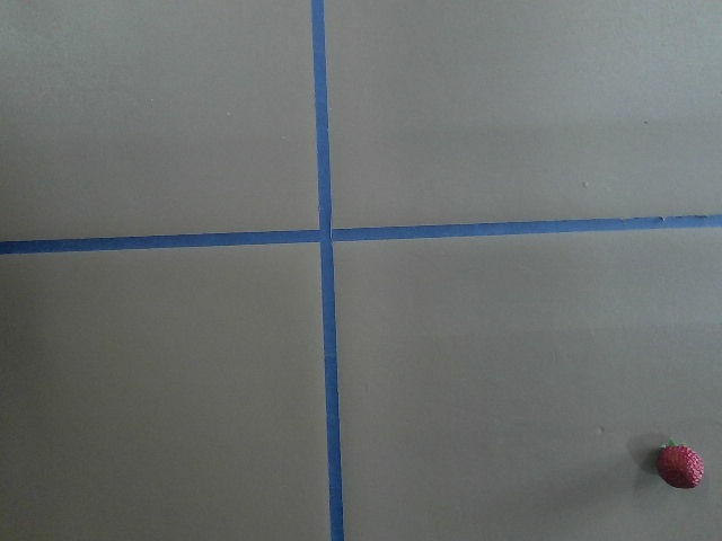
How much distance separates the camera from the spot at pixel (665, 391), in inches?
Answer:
About 16.0 inches.
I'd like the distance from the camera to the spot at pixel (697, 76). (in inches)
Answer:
Roughly 16.8 inches.
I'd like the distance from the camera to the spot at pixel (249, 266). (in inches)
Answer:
Approximately 16.1 inches.
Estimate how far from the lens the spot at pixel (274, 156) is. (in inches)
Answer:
Depth: 16.4 inches.
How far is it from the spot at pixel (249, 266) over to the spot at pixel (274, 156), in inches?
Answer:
It's about 3.5 inches.
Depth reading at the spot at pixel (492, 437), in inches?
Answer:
Maybe 15.9 inches.
